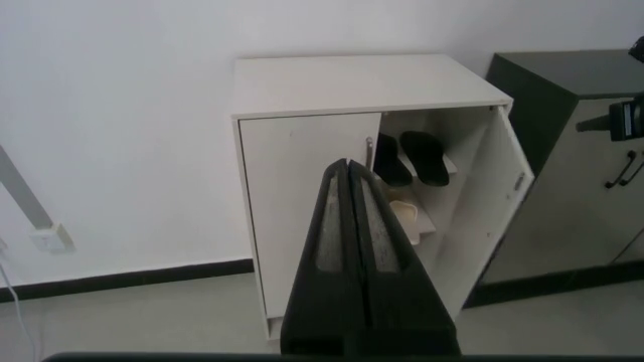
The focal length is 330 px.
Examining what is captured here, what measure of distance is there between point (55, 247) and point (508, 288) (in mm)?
1301

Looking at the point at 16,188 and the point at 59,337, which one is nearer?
the point at 16,188

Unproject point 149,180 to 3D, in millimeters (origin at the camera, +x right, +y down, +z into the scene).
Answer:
(-419, -13, 802)

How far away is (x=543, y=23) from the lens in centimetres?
74.7

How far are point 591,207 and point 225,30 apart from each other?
92.5 centimetres

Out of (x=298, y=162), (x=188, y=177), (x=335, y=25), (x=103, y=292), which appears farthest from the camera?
(x=103, y=292)

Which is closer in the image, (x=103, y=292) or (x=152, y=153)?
(x=152, y=153)

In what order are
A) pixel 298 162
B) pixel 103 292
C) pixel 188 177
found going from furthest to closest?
pixel 103 292 > pixel 188 177 > pixel 298 162

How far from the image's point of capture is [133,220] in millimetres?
870

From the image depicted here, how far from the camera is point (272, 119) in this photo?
477 mm

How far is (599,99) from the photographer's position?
594 mm

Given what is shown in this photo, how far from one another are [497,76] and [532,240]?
42.3 centimetres

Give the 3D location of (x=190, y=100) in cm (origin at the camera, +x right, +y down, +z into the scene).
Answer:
(-27.8, -18.3, 70.0)

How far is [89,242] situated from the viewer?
889 millimetres

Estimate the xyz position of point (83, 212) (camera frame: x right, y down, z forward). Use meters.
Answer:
(-0.601, 0.068, 0.825)

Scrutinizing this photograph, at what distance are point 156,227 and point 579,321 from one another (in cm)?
140.3

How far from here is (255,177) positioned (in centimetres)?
53.2

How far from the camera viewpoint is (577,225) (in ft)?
2.718

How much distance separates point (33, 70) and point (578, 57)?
3.780 ft

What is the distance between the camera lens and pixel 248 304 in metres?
1.004

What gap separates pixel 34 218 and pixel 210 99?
53.9 centimetres

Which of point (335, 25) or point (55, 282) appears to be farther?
point (55, 282)

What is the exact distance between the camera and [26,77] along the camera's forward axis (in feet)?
2.021
